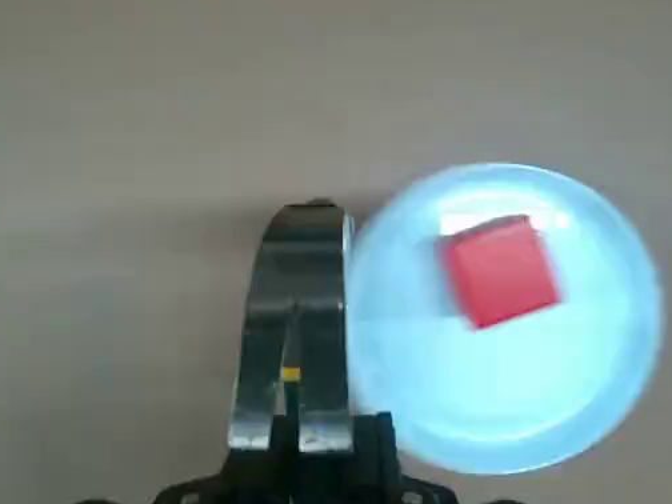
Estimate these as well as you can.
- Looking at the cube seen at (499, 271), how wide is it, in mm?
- 53 millimetres
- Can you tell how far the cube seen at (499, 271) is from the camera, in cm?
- 26.6 centimetres
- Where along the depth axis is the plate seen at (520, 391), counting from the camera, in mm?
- 315 millimetres
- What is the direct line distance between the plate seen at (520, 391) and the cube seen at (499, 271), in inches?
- 3.6 inches
